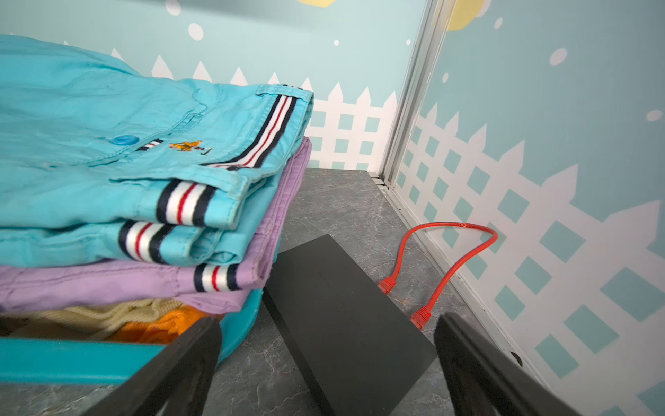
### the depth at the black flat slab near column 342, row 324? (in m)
0.21 meters

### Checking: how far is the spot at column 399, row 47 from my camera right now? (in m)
0.46 meters

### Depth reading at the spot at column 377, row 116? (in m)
0.52 meters

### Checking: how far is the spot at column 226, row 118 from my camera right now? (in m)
0.22 meters

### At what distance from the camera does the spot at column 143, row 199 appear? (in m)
0.10 meters

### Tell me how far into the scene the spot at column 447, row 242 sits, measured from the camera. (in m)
0.39 meters

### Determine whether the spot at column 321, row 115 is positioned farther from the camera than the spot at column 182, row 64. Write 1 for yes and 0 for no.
1

